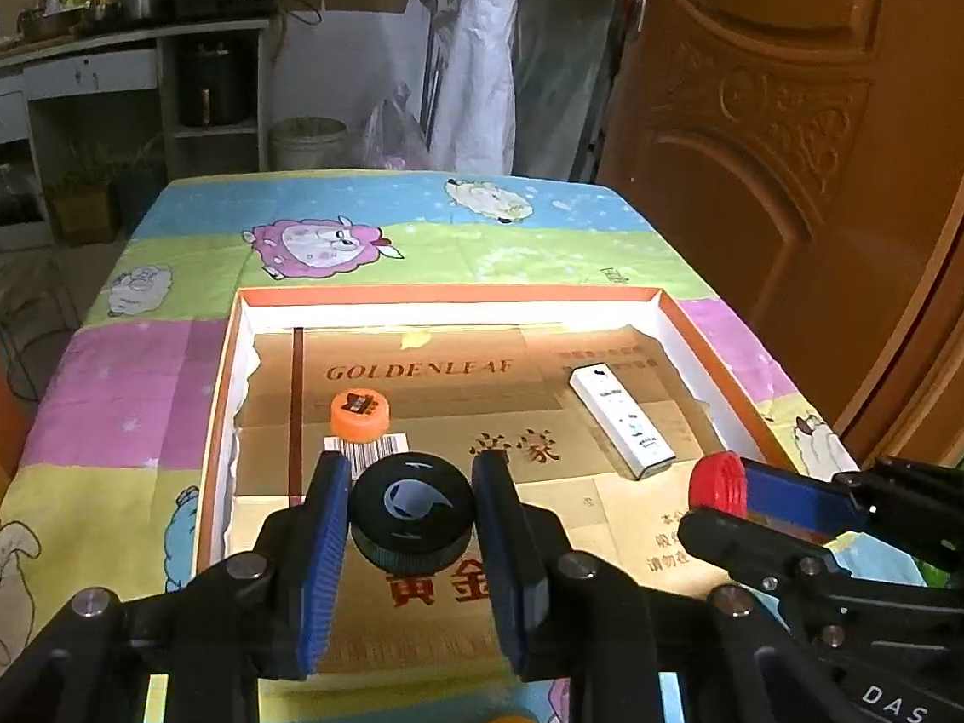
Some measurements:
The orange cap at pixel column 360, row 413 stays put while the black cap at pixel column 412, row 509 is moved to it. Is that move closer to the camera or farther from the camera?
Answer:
Farther
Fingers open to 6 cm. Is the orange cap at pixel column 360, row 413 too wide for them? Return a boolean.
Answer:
False
